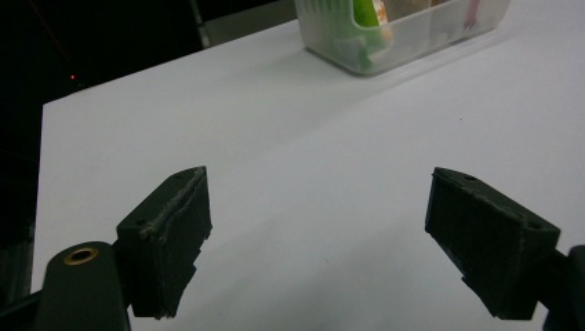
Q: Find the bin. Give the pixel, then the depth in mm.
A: (414, 35), 292 mm
